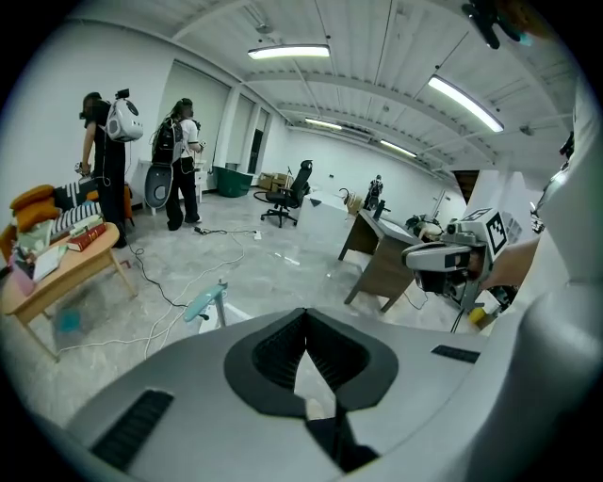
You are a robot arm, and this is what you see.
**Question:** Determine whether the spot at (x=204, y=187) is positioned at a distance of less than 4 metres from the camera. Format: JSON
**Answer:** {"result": true}

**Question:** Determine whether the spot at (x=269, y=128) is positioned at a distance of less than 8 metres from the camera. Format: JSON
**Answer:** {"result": true}

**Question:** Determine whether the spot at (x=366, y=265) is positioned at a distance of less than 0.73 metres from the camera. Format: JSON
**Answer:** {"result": false}

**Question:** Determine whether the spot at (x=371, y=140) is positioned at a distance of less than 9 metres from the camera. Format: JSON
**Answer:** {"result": true}

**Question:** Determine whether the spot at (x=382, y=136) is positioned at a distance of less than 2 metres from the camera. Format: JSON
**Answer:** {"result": false}

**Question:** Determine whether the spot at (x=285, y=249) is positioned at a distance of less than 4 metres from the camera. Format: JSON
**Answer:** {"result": true}

